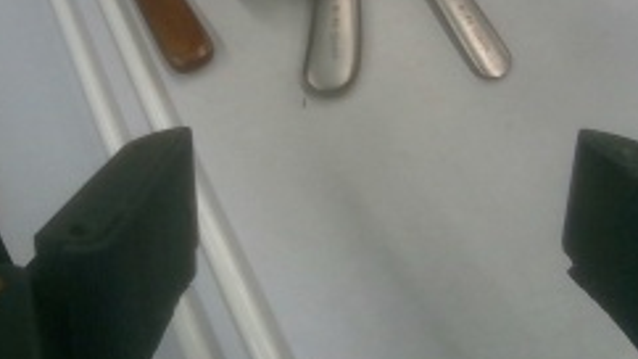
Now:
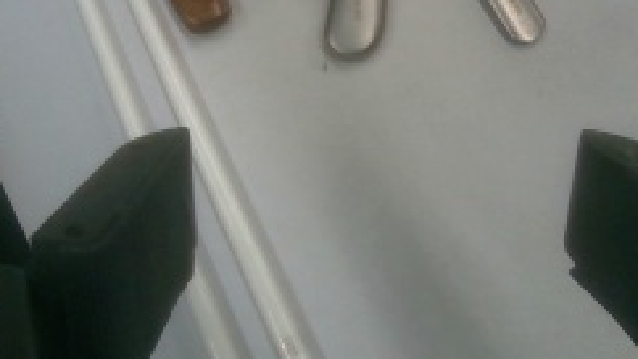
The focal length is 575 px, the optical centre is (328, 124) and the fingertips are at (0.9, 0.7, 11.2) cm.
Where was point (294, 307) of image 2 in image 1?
[276, 334]
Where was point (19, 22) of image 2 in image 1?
[10, 63]
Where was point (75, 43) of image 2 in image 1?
[64, 82]
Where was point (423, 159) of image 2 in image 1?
[399, 190]
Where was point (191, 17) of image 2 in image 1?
[176, 57]
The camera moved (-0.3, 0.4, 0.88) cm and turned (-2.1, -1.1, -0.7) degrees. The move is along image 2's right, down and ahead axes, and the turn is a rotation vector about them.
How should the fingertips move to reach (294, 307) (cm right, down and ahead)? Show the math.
In image 1: (276, 334)
Lens distortion: small
Without the rotation = (276, 334) rotated by (2.1, 1.1, 0.7) degrees = (285, 310)
Disparity in x = 285 - 294 = -9 px, too small to triangulate
Estimated depth ≈ 16.2 cm
Right of the camera = (x - centre x) · depth / focal length = (294 - 328) · 16.2 / 575 = -1.0 cm
Down from the camera = (y - centre y) · depth / focal length = (307 - 124) · 16.2 / 575 = 5.2 cm
Offset = (right, down, depth) - fingertips = (-1.0, 5.2, 16.2) - (0.9, 0.7, 11.2) = (-1.9, 4.5, 5.0) cm
Between the fingers? no
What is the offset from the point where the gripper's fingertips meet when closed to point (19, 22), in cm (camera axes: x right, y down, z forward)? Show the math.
In image 1: (10, 63)
Lens distortion: small
Without the rotation = (10, 63) rotated by (2.1, 1.1, 0.7) degrees = (24, 39)
Disparity in y = 39 - 22 = 17 px
Pixels from centre = 39 - 124 = -85 px
Depth = (focal length · move down - pixels from centre · move ahead) / disparity = (575 · 0.4 - (-85) · 0.88) / 17 = (230 - (-74.8)) / 17 = 304.8 / 17 = 17.9 cm
Right of the camera = (x - centre x) · depth / focal length = (19 - 328) · 17.9 / 575 = -9.6 cm
Down from the camera = (y - centre y) · depth / focal length = (22 - 124) · 17.9 / 575 = -3.2 cm
Offset = (right, down, depth) - fingertips = (-9.6, -3.2, 17.9) - (0.9, 0.7, 11.2) = (-10.5, -3.9, 6.7) cm
Between the fingers? no
